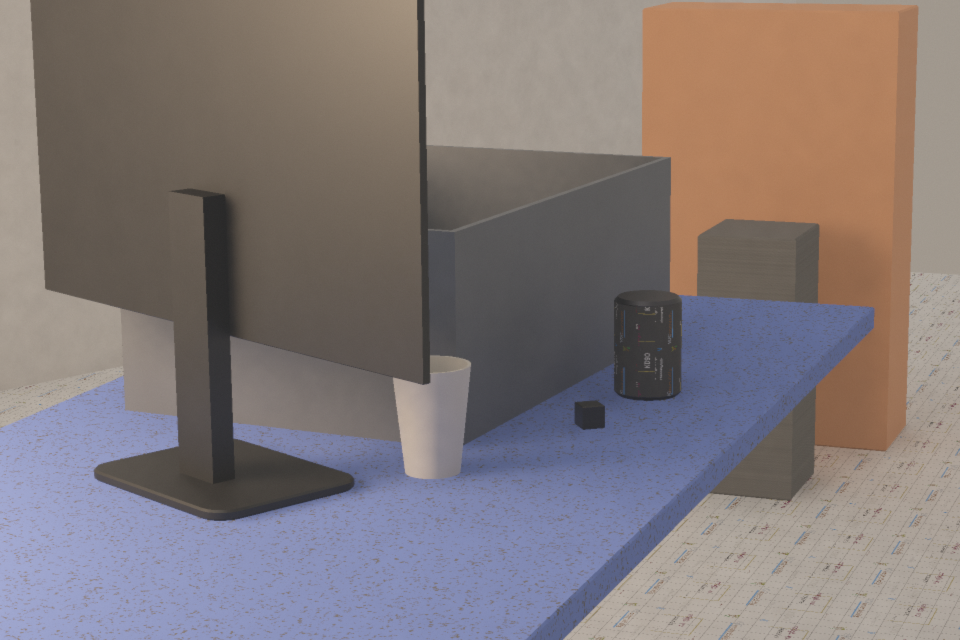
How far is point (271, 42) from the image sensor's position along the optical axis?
1.91m

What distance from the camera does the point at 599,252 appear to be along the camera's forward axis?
2.48 m

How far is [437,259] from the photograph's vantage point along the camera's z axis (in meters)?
2.15

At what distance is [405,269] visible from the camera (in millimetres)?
1817

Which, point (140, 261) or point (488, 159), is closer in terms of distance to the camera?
point (140, 261)

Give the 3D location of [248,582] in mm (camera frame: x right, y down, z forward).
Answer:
(-189, 215, 1780)

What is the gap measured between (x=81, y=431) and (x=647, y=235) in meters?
0.74

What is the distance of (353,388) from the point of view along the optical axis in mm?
2221

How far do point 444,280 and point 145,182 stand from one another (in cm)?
30.7

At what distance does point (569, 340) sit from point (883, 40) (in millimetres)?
2317

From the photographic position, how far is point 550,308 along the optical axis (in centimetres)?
236.6

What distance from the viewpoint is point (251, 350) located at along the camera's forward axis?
226.6 centimetres

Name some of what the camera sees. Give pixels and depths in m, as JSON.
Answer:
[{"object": "can", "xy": [647, 345], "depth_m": 2.351}, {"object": "cup", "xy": [434, 419], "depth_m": 2.055}]

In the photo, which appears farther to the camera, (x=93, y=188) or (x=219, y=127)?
(x=93, y=188)

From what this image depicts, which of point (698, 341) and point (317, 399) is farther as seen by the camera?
point (698, 341)

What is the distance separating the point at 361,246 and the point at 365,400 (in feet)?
1.28

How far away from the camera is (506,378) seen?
2276 mm

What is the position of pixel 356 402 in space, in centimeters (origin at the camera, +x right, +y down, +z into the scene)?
(-12.6, 8.4, 222.3)
